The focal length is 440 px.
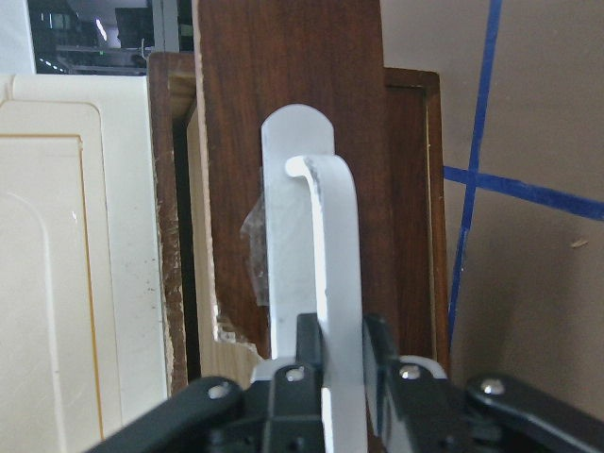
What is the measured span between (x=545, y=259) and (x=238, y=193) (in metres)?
0.185

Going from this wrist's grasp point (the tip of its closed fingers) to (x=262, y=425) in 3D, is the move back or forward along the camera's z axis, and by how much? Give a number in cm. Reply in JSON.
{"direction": "back", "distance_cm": 7.6}

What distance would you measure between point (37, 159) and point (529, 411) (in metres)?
0.264

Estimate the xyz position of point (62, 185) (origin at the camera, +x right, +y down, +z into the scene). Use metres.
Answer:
(-0.141, -0.023, 0.253)

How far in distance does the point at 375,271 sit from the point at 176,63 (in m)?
0.180

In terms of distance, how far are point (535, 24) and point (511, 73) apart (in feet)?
0.093

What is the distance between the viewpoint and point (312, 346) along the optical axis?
129mm

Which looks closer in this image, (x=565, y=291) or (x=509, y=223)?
(x=565, y=291)

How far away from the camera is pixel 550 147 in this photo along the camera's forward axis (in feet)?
0.794

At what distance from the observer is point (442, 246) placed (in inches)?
13.00

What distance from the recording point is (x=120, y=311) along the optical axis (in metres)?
0.264

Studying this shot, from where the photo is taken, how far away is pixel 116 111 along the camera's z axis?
0.260 m

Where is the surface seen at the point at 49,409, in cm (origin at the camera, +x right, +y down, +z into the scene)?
(-14.9, 10.6, 25.3)

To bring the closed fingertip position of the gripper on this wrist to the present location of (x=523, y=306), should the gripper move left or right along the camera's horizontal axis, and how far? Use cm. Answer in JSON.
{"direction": "right", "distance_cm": 11.9}

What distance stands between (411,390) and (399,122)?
245mm

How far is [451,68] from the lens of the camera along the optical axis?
313 mm

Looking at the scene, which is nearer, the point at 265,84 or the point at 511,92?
the point at 265,84

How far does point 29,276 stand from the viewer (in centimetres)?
24.9

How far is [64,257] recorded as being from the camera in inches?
10.00

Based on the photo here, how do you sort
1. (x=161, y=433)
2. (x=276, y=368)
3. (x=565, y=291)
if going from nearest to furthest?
1. (x=161, y=433)
2. (x=276, y=368)
3. (x=565, y=291)

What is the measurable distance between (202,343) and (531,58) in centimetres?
25.3

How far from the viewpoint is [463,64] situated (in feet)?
0.989

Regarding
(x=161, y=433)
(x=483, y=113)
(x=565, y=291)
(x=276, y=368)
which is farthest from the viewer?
(x=483, y=113)

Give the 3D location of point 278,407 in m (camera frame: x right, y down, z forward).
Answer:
(-0.006, 0.038, 0.091)

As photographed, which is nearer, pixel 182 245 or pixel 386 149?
pixel 386 149

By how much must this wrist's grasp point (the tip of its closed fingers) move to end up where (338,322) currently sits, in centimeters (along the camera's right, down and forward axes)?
(-0.2, -0.7, -1.4)

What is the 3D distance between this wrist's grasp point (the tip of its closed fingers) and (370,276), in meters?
0.026
